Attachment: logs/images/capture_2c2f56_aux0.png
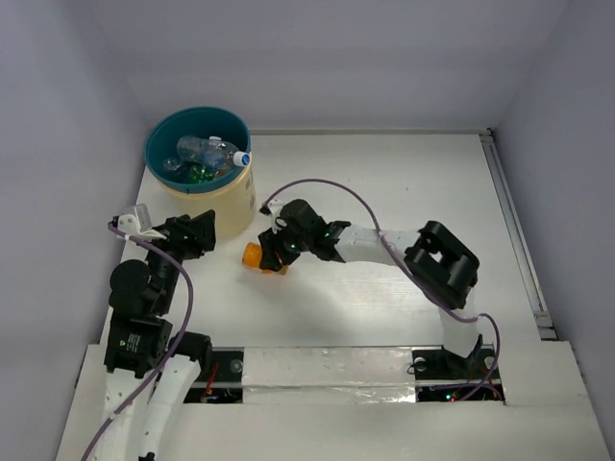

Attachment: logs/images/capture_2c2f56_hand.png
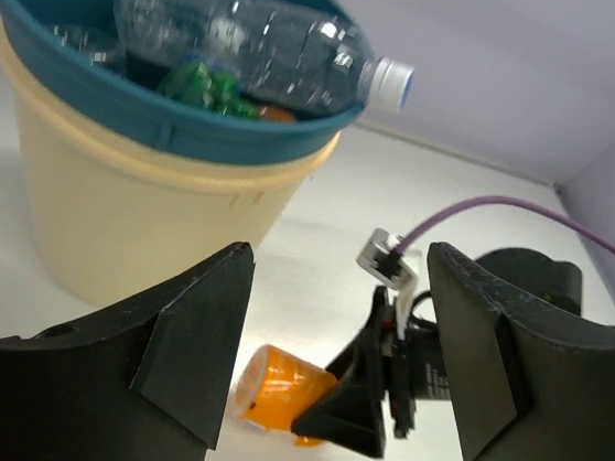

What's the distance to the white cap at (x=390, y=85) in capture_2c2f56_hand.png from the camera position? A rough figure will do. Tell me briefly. Around 266 millimeters.
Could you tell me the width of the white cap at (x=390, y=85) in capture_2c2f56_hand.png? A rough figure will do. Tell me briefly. About 25 millimeters across.
